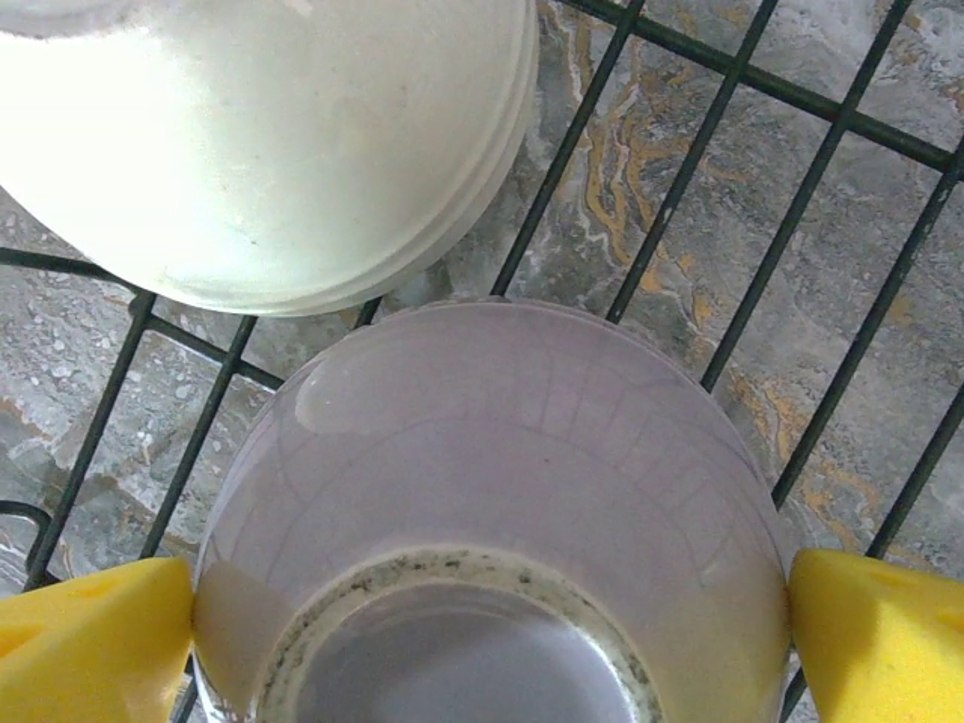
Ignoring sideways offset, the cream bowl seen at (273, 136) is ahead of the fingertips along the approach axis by 1.8 centimeters.
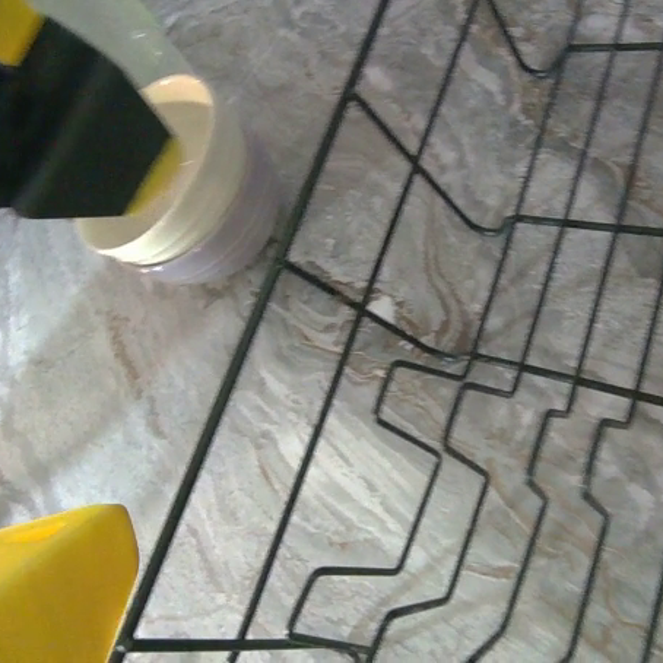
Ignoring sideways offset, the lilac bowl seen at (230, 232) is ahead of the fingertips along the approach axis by 24.6 centimeters.
